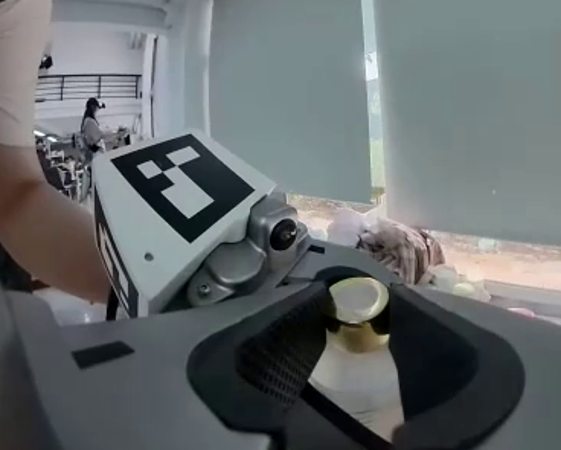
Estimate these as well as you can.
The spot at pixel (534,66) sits 24 centimetres from the camera.
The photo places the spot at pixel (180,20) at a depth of 192 centimetres.
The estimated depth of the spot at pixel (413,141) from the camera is 61 centimetres.
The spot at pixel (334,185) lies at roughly 93 centimetres from the camera.
